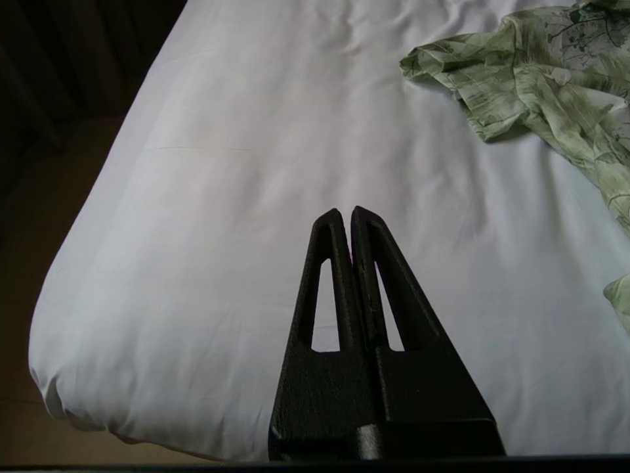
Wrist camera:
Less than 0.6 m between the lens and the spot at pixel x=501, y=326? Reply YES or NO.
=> YES
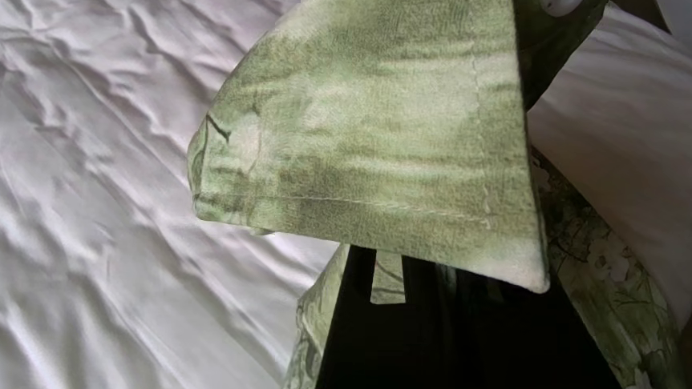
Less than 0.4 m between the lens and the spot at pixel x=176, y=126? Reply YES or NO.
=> NO
